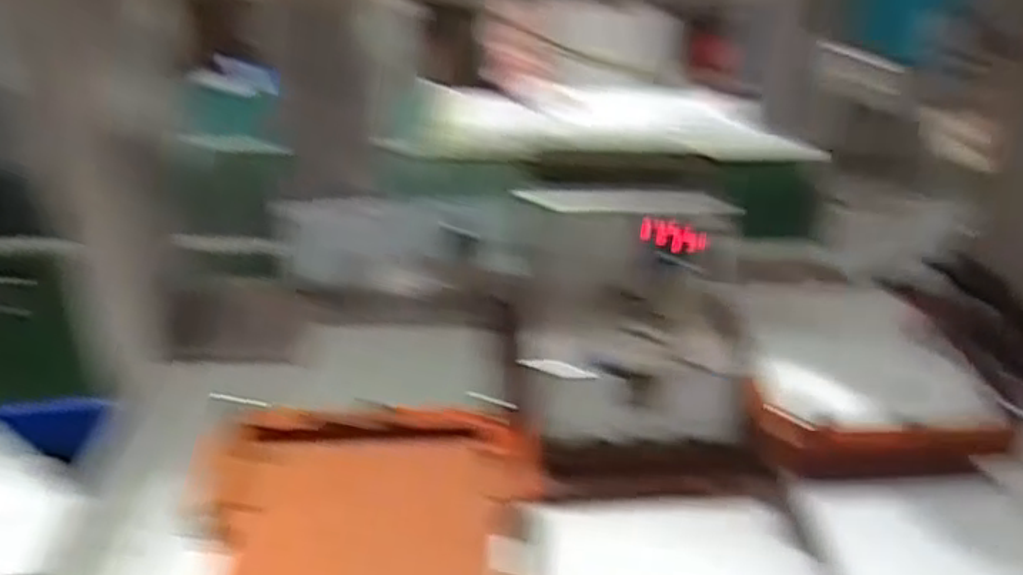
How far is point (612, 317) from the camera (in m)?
0.503
